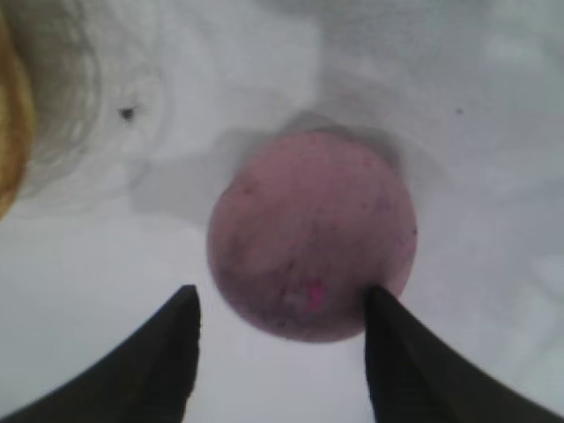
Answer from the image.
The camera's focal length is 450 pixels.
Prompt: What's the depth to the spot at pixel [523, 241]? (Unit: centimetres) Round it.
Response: I'd estimate 17 cm.

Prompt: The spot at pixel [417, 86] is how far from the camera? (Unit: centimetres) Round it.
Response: It's about 16 cm away.

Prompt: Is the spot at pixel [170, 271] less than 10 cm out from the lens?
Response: no

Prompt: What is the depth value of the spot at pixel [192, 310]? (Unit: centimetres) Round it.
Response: Maybe 11 cm.

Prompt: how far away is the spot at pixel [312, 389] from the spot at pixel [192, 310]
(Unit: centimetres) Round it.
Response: It comes to 13 cm.

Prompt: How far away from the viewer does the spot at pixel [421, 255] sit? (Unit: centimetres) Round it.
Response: Estimated at 18 cm.

